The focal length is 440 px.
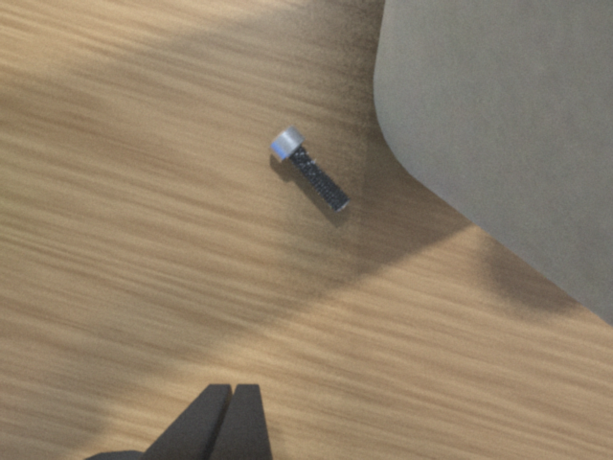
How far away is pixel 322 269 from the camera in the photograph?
12.4cm

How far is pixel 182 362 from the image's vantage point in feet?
0.420

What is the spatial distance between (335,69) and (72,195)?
79 millimetres

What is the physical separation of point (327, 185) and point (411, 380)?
6.3 cm

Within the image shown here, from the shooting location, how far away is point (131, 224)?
0.400ft

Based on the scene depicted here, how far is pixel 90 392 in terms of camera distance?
129mm

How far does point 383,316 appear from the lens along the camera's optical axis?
12.6 cm

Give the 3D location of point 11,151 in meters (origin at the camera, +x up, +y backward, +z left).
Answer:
(0.021, -0.119, 0.079)

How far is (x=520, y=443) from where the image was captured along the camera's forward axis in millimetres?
132

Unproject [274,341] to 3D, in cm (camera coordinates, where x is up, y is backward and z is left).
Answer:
(-3.2, -12.7, 0.9)

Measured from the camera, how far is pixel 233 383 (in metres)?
0.129

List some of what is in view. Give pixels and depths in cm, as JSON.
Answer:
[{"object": "bolt", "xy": [293, 149], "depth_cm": 11.2}]

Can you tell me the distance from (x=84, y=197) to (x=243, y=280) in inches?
1.92

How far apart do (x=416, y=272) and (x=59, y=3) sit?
11.8cm

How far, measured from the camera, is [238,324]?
0.415 ft
